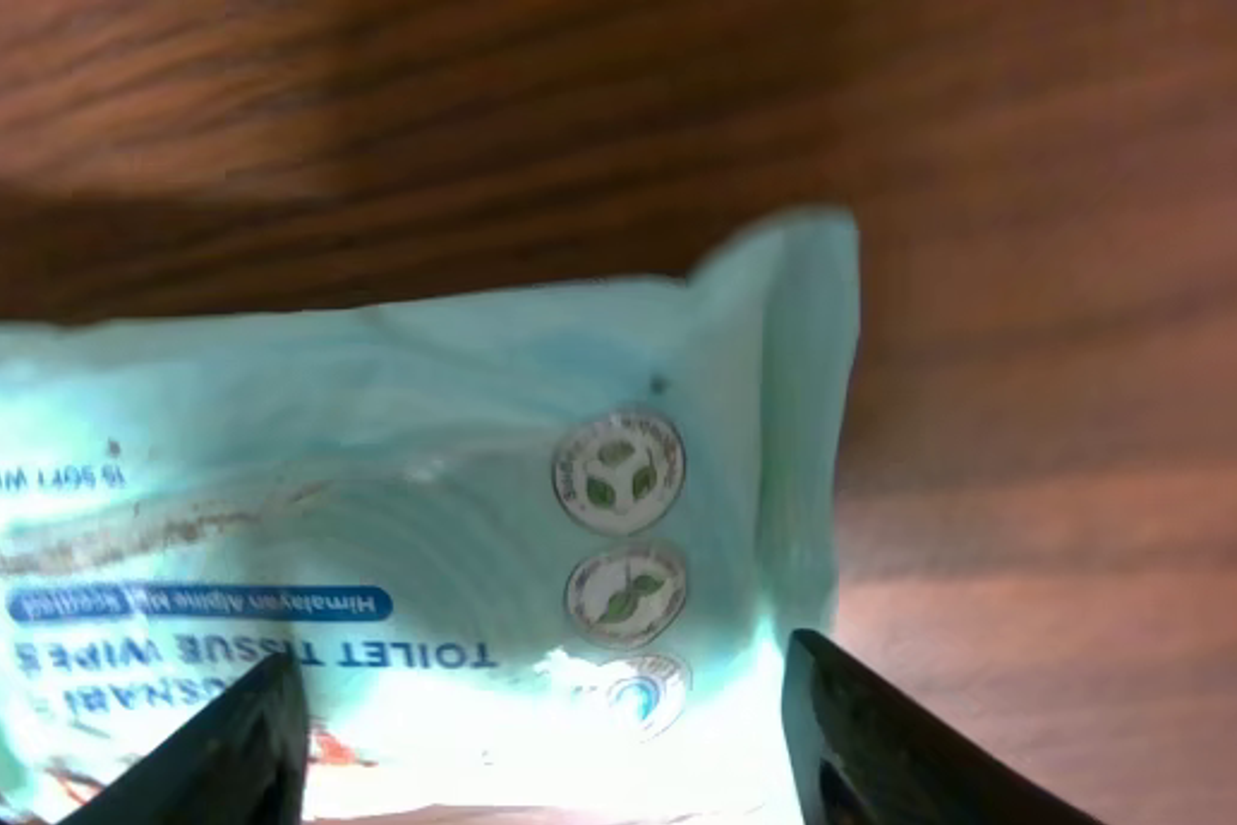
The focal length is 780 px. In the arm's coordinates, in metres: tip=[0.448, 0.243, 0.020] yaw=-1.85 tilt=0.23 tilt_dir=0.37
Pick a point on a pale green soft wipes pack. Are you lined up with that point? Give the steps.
Pale green soft wipes pack: pixel (471, 495)
Spot straight below the gripper: (524, 710)
Error right in the picture ≈ -0.006 m
Error up in the picture ≈ 0.027 m
Picture right, in the arm's axes = (cos(yaw), sin(yaw)) = (cos(-1.85), sin(-1.85)) = (-0.276, -0.961)
Picture up, in the arm's axes = (-sin(yaw), cos(yaw)) = (0.961, -0.276)
Move = error right × picture right + error up × picture up = -0.006 × (-0.276, -0.961) + 0.027 × (0.961, -0.276) = (0.028, -0.002) m
Target = tip + move = (0.448, 0.243) + (0.028, -0.002) = (0.476, 0.241) m
Distance to move = √(0.028² + (-0.002)²) = 0.028 m
Lined up (within 0.02 m)? 0.028 ≥ 0.02, so no
